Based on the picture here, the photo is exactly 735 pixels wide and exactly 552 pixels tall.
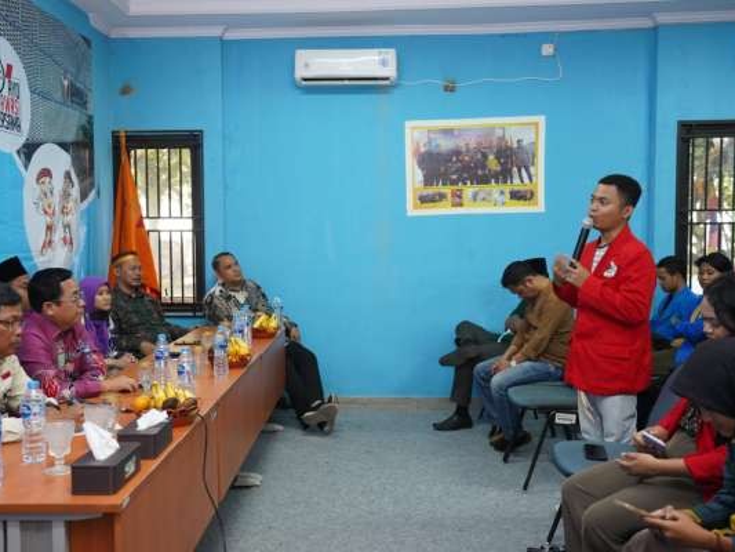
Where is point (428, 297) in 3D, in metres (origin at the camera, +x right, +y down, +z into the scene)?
(0.45, 0.16, 5.07)

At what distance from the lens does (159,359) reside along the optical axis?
2.77 meters

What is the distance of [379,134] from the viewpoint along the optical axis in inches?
196

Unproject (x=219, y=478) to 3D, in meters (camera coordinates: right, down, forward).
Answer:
(-0.57, 0.78, 2.62)

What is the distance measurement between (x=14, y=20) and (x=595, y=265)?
3.23m

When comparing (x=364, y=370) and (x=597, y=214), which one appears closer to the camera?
(x=597, y=214)

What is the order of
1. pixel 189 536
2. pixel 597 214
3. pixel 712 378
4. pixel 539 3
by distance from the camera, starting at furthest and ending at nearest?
pixel 539 3 > pixel 597 214 > pixel 189 536 > pixel 712 378

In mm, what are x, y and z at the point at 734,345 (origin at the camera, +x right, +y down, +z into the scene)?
(862, 164, 1631)

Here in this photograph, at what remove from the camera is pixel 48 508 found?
1534 mm

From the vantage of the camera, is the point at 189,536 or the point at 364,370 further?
the point at 364,370

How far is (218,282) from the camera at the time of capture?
4.75 meters

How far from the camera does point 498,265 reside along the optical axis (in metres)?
5.02

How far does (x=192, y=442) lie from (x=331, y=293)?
292cm

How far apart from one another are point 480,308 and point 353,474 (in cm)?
187

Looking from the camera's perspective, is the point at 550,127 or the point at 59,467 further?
the point at 550,127

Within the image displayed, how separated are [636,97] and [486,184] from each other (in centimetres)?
122

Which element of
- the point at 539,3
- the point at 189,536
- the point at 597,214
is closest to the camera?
the point at 189,536

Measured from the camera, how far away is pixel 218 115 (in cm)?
496

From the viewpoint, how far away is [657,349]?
4.26m

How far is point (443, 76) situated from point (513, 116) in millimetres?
583

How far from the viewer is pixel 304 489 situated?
3.41m

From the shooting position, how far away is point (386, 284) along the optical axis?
507cm

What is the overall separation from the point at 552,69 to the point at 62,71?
3305 mm
